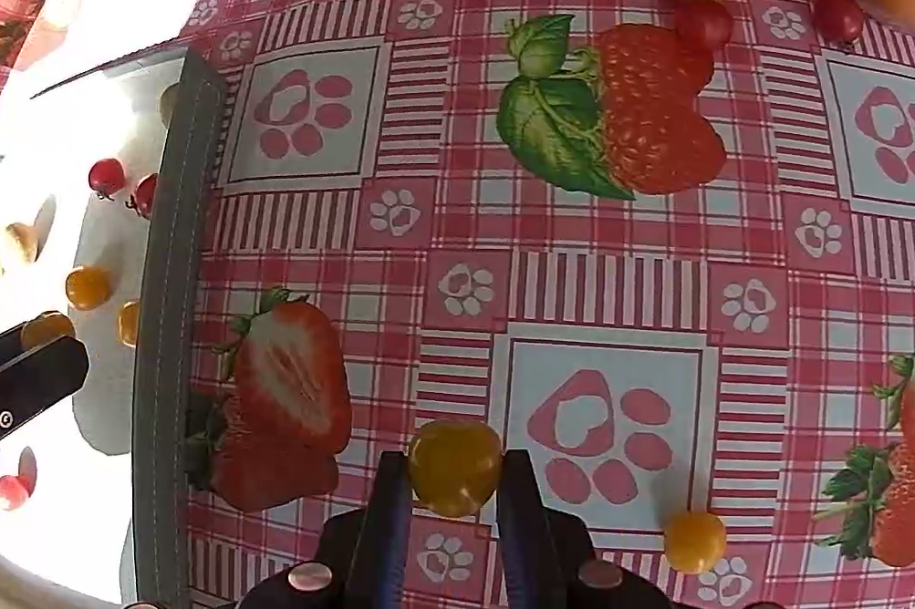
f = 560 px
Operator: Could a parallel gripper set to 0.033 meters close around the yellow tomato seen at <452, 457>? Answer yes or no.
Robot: Yes.
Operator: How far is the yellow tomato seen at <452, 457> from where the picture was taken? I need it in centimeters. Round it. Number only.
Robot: 11
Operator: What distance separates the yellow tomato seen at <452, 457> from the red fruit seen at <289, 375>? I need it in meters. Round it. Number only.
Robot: 0.11
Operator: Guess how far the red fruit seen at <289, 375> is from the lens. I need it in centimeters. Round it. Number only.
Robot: 21
